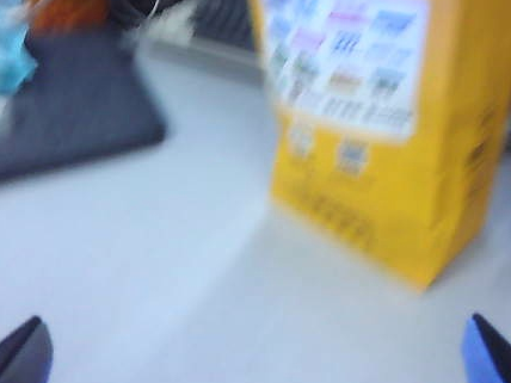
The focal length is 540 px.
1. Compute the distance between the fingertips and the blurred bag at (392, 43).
Approx. 22.8 centimeters.
